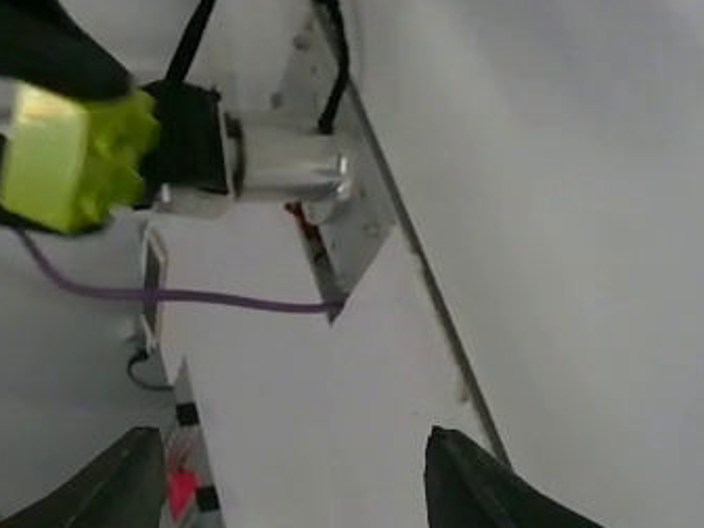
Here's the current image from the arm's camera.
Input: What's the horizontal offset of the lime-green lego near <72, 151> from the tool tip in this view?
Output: Something like 5.2 centimetres left.
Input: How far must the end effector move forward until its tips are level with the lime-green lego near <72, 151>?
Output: Roughly 7.6 centimetres.
